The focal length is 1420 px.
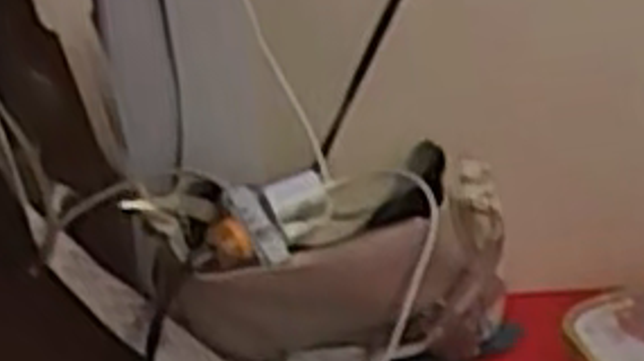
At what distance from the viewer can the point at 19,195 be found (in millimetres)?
1091

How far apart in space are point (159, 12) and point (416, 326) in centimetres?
32.4

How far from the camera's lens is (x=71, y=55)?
3.448 ft

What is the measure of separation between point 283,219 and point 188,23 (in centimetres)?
17.9

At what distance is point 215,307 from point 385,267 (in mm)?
139

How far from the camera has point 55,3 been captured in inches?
40.86

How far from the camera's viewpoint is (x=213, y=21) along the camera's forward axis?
112.0cm

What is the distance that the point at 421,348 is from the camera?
1144 millimetres

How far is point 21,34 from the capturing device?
106.7cm

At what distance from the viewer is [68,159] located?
113.7 centimetres

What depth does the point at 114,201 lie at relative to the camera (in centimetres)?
108.6

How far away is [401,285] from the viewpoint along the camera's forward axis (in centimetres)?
110.3

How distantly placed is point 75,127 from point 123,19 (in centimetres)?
11.8

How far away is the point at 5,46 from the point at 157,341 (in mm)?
260

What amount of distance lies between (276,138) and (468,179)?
16.3 centimetres

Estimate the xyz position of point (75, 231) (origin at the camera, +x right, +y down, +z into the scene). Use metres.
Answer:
(-0.188, 0.039, 1.119)

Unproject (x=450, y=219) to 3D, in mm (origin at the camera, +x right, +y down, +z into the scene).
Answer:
(100, 31, 1096)

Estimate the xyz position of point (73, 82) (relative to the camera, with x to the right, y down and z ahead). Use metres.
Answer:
(-0.181, -0.072, 1.066)
